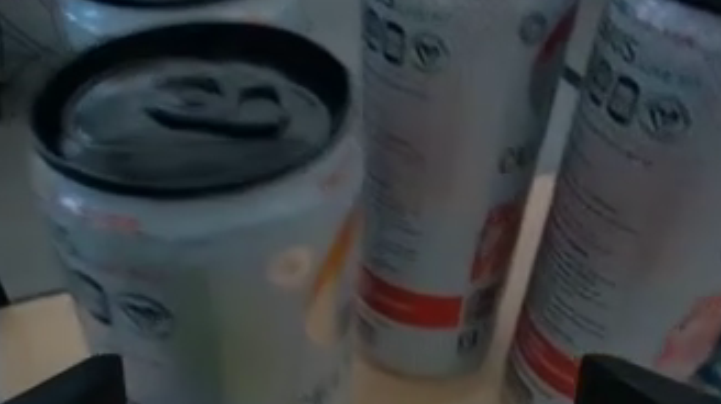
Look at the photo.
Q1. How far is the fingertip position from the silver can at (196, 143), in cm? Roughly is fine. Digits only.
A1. 5

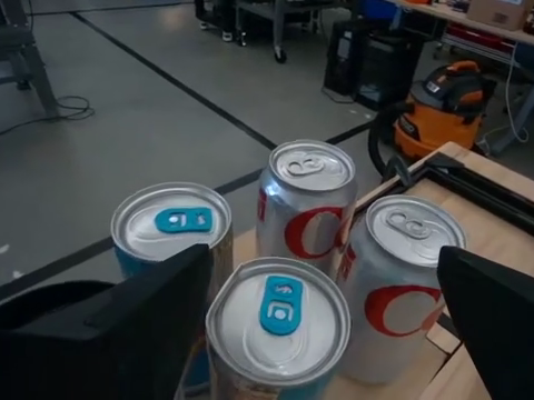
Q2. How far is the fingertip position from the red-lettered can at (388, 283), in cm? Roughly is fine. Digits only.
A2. 8

